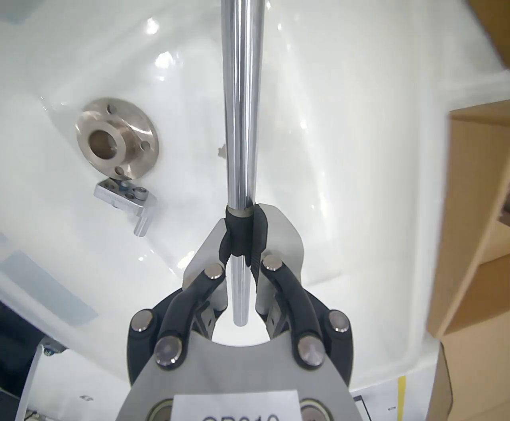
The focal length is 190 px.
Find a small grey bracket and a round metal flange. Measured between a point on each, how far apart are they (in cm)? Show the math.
Small grey bracket: at (108, 190), depth ≈ 15.0 cm
Round metal flange: at (117, 138), depth ≈ 13.4 cm
Gap across the image ≈ 4.1 cm
Depth gap = 15.0 - 13.4 = 1.6 cm
Total distance = √(gap across the image² + depth gap²) = √(4.1² + 1.6²) = 4.4 cm
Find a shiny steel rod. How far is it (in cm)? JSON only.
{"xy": [241, 16], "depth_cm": 6.2}
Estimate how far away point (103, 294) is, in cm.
21.7
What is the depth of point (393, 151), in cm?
16.1
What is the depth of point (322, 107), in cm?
14.2
